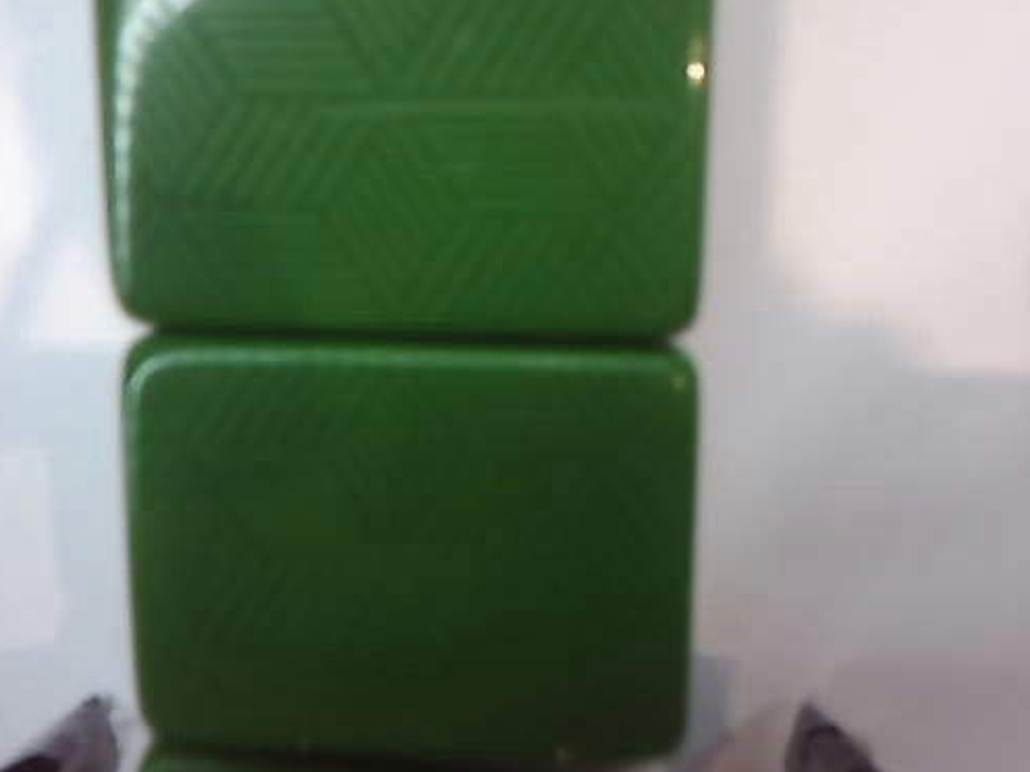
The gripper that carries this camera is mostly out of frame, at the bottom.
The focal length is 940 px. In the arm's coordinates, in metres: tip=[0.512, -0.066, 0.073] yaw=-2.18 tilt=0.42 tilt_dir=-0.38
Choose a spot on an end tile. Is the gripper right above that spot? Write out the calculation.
End tile: at (412, 550)
Going straight down, the gripper lands at: (444, 741)
Error right in the image: about 0.001 m
Error up in the image: about 0.026 m
Image right, in the arm's axes = (cos(yaw), sin(yaw)) = (cos(-2.18), sin(-2.18)) = (-0.572, -0.820)
Image up, in the arm's axes = (-sin(yaw), cos(yaw)) = (0.820, -0.572)
Move = error right * image right + error up * image up = 0.001 * (-0.572, -0.820) + 0.026 * (0.820, -0.572) = (0.021, -0.016) m
New position = tip + move = (0.512, -0.066) + (0.021, -0.016) = (0.533, -0.082) m
Length of the move = sqrt(0.021^2 + (-0.016)^2) = 0.026 m
Lined up (within 0.02 m)? 0.026 >= 0.02, so no
